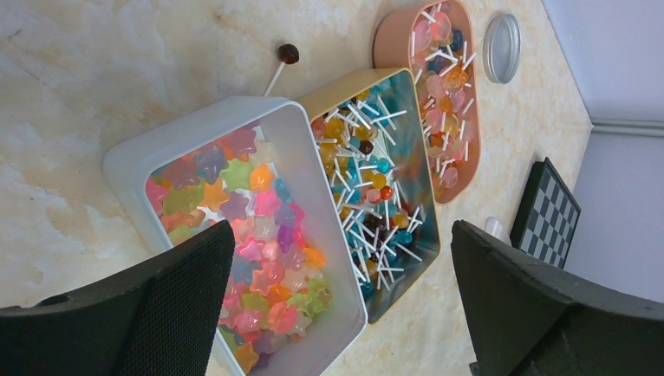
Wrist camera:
The camera is separated from the candies @ (247, 243) by 26.7cm.
Between the pink tin @ (393, 35) and the point at (14, 291), the more distant from the lens is the pink tin @ (393, 35).
Relative to the camera, the point at (410, 218) sits at a depth of 36.7cm.
The distance between the lens and the point at (604, 137) is 86.8cm.
From where the picture was taken, the point at (300, 43) is about 27.4cm away.
The point at (466, 259) is at a depth of 12.8cm.
Seen from the camera, the point at (103, 333) lies at a depth of 6.9cm.
